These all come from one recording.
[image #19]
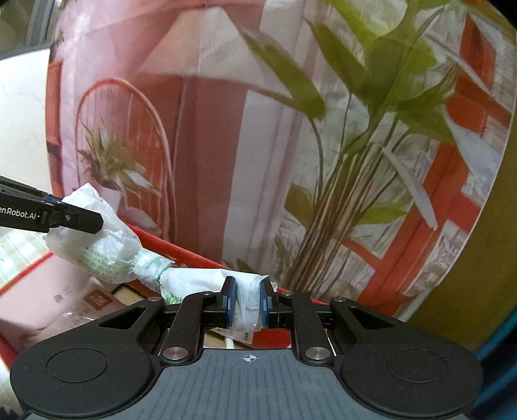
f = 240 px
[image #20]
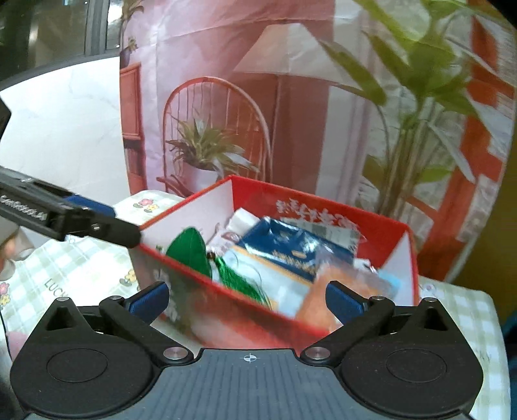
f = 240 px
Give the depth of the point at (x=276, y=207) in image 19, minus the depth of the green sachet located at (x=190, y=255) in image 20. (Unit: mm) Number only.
146
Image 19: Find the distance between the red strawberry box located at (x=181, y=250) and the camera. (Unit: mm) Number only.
269
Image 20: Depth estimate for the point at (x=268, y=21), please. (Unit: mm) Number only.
383
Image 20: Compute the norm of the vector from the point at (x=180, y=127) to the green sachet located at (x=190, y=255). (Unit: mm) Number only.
538
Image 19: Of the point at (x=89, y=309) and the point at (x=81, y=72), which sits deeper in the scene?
point at (x=81, y=72)
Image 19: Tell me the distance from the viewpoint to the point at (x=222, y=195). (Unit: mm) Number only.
422
